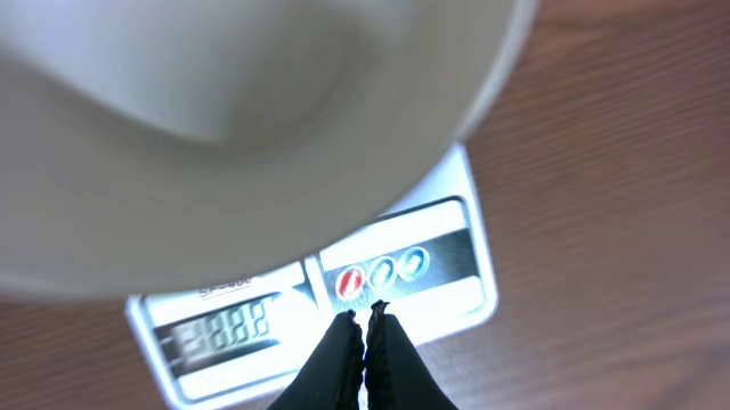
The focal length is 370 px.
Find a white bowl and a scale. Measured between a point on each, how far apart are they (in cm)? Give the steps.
White bowl: at (221, 125), depth ≈ 13.6 cm
Scale: at (229, 335), depth ≈ 15.5 cm
Gap in the image plane ≈ 8.4 cm
Depth gap = 15.5 - 13.6 = 1.9 cm
Total distance = √(gap in the image plane² + depth gap²) = √(8.4² + 1.9²) = 8.6 cm
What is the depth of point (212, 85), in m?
0.137
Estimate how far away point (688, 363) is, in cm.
19.6
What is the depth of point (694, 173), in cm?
19.2
